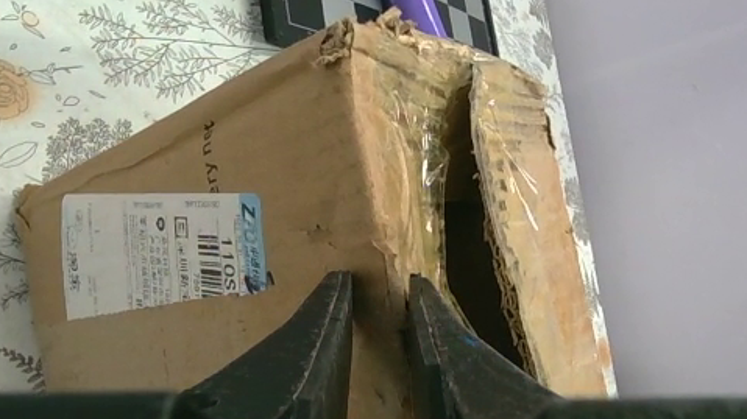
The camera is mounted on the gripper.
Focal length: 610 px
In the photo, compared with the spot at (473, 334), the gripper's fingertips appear higher.
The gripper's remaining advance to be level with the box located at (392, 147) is 0.028 meters.
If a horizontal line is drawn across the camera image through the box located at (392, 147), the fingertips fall below it.
